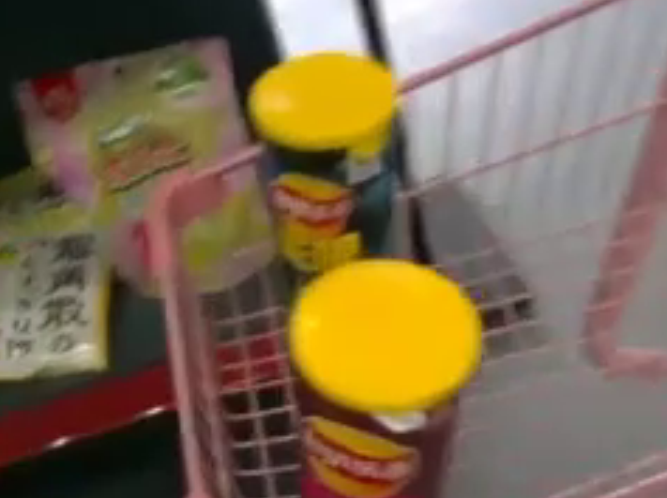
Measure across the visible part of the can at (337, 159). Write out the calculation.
Physical span ≈ 6.2 cm
Edges: (266, 175), (392, 147)
Span in the image = √((392 − 266)² + (175 − 147)²) = 129 px
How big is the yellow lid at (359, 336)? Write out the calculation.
Physical span ≈ 6.7 cm
Edges: (288, 336), (479, 336)
Span in the image = 479 − 288 = 191 px
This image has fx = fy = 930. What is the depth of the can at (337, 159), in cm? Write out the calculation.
Depth = focal length × physical span / span in the image = 930 × 6.2 / 129 = 44.7 cm
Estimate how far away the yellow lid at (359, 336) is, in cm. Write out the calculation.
Depth = focal length × physical span / span in the image = 930 × 6.7 / 191 = 32.6 cm
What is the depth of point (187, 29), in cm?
83.8
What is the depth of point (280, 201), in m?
0.46
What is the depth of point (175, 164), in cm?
69.9
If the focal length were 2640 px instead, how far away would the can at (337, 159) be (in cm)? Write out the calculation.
Depth = focal length × physical span / span in the image = 2640 × 6.2 / 129 = 126.9 cm
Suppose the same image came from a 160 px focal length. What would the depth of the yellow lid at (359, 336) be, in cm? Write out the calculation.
Depth = focal length × physical span / span in the image = 160 × 6.7 / 191 = 5.6 cm
